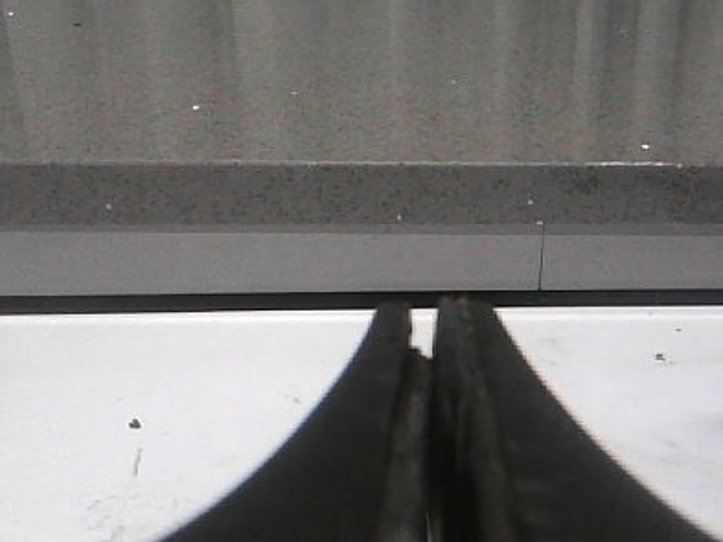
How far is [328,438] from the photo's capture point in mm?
88

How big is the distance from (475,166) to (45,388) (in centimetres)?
25.8

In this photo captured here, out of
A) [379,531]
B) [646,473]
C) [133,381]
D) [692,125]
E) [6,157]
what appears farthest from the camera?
[692,125]

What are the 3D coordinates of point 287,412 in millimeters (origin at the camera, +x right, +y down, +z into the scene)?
(-36, 70, 469)

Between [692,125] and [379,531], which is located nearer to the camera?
[379,531]

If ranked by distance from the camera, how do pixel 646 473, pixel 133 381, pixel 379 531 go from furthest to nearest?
pixel 133 381 → pixel 646 473 → pixel 379 531

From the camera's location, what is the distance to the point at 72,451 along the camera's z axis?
1.464 ft

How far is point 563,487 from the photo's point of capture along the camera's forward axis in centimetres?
7.6

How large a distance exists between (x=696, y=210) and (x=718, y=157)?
3.5 centimetres

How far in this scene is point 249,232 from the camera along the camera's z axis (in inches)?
21.52

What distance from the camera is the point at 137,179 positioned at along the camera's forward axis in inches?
20.79

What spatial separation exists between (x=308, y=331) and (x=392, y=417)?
0.453 meters

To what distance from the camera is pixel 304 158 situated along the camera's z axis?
0.526 m

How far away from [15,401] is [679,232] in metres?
0.383

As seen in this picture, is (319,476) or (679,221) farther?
(679,221)

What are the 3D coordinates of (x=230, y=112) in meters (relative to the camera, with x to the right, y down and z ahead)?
(-0.089, -0.108, 0.615)

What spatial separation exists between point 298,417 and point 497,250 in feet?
0.546

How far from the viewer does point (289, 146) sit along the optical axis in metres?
0.550

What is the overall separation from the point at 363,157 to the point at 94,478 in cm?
22.0

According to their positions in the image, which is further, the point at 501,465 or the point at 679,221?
the point at 679,221

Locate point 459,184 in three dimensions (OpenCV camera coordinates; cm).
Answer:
(5.7, -5.0, 52.5)

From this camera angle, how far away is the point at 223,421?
46.4 cm

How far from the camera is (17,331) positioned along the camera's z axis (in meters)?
0.548
